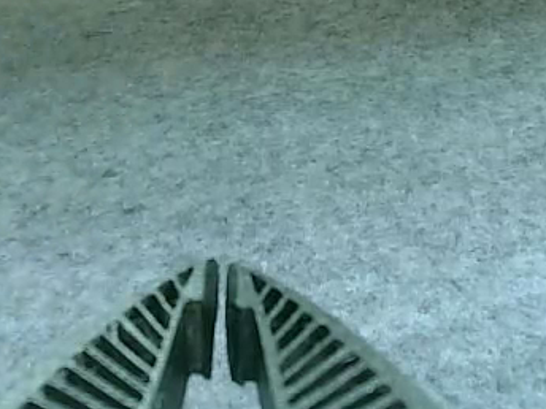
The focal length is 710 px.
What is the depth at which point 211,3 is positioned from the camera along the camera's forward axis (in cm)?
40.6

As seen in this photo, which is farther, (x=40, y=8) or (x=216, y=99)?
(x=40, y=8)

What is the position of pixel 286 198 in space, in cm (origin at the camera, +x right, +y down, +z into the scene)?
(0.5, -0.2, 28.7)

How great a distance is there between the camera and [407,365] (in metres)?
0.230

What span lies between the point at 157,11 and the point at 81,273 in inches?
7.55

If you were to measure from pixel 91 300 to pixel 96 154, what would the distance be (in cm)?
8.3

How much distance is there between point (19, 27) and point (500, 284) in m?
0.307

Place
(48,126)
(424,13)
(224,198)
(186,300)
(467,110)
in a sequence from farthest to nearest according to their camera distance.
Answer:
(424,13), (48,126), (467,110), (224,198), (186,300)

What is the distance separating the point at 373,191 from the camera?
0.935ft

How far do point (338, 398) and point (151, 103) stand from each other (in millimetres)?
267

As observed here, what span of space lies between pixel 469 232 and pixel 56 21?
0.894 ft

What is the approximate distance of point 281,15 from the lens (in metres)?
0.389

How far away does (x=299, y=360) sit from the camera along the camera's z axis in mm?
106

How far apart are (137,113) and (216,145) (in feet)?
0.161

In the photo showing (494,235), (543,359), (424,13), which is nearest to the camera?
(543,359)

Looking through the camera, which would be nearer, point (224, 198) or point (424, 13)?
point (224, 198)

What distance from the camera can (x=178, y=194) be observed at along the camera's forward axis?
0.296m

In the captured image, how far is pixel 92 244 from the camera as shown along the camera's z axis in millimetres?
281

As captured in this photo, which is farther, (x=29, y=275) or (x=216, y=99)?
(x=216, y=99)

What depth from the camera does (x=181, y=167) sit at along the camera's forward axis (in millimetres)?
308

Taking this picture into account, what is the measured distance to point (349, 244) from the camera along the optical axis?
267mm

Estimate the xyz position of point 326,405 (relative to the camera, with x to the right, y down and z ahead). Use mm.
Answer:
(7, 26, 96)

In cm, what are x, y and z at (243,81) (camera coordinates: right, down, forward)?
(-1.4, -6.1, 34.8)
